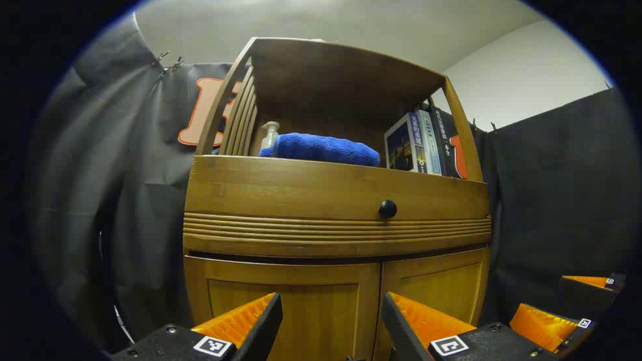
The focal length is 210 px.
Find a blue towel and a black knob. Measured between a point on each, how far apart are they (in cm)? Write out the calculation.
Blue towel: pixel (323, 149), depth ≈ 29.8 cm
Black knob: pixel (387, 208), depth ≈ 26.1 cm
Gap in the image plane ≈ 12.8 cm
Depth gap = 29.8 - 26.1 = 3.7 cm
Distance = sqrt(gap in the image plane^2 + depth gap^2) = sqrt(12.8^2 + 3.7^2) = 13.3 cm
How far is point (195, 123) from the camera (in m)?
0.552
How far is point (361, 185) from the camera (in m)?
0.271
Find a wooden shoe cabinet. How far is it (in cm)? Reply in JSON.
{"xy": [333, 191], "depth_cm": 25.9}
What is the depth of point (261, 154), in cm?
31.5
